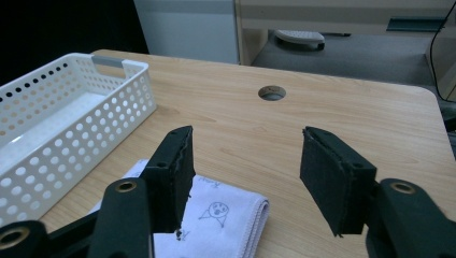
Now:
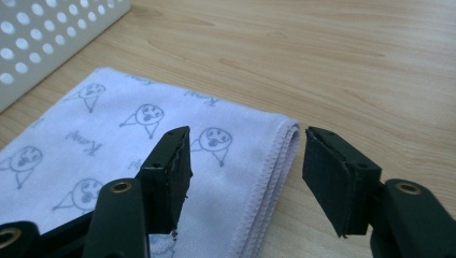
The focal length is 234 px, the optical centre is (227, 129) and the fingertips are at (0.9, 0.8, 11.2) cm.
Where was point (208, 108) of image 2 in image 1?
[213, 189]
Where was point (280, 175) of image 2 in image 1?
[256, 232]
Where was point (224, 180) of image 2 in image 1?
[224, 235]
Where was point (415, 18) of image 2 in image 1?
[356, 116]
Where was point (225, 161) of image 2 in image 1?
[224, 224]
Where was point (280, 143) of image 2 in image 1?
[255, 212]
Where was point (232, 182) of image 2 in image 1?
[228, 237]
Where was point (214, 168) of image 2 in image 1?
[218, 228]
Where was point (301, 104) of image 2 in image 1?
[275, 182]
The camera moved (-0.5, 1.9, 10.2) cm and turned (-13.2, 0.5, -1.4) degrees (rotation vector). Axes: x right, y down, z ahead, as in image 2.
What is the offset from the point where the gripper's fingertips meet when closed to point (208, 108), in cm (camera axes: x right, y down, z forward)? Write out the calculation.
Match in image 1: (213, 189)
Lens distortion: small
Corrected for the turn = (213, 189) rotated by (13.2, -0.5, 1.4) degrees = (211, 133)
Disparity in y = 133 − 108 = 25 px
Pixels from centre = 133 − 129 = 4 px
Depth = (focal length × move down − pixels from centre × move ahead) / disparity = (234 × 1.9 − 4 × 10.2) / 25 = (444.6 − 40.8) / 25 = 403.8 / 25 = 16.2 cm
Right of the camera = (x − centre x) × depth / focal length = (208 − 227) × 16.2 / 234 = -1.3 cm
Down from the camera = (y − centre y) × depth / focal length = (108 − 129) × 16.2 / 234 = -1.5 cm
Offset = (right, down, depth) − fingertips = (-1.3, -1.5, 16.2) − (0.9, 0.8, 11.2) = (-2.2, -2.3, 5.0) cm
If I closed now, would that point be between the fingertips? no
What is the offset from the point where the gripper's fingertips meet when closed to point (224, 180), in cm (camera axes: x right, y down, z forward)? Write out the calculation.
Match in image 1: (224, 235)
Lens distortion: small
Corrected for the turn = (224, 235) rotated by (13.2, -0.5, 1.4) degrees = (220, 175)
Disparity in y = 175 − 180 = -5 px, too small to triangulate
Depth ≈ 12.3 cm
Right of the camera = (x − centre x) × depth / focal length = (224 − 227) × 12.3 / 234 = -0.2 cm
Down from the camera = (y − centre y) × depth / focal length = (180 − 129) × 12.3 / 234 = 2.7 cm
Offset = (right, down, depth) − fingertips = (-0.2, 2.7, 12.3) − (0.9, 0.8, 11.2) = (-1.1, 1.9, 1.1) cm
If I closed now, would that point be between the fingertips? no
